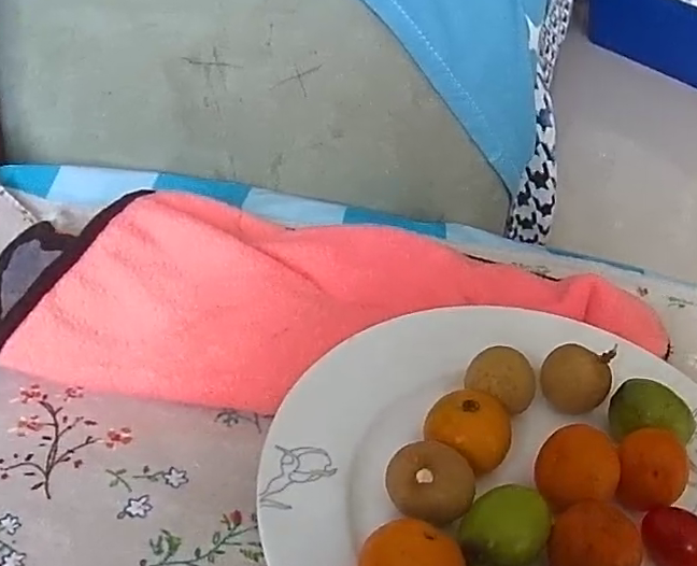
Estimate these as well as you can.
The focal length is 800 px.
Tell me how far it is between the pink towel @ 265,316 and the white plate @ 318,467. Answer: around 7.3 cm
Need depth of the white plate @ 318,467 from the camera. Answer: around 26.9 cm
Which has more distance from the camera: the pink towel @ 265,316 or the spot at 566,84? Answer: the spot at 566,84
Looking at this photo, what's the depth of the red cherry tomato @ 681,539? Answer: around 25.1 cm
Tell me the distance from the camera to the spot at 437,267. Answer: around 36.0 cm
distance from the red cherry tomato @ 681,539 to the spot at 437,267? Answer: around 16.1 cm
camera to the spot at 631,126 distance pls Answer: around 142.3 cm
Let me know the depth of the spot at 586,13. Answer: around 180.7 cm
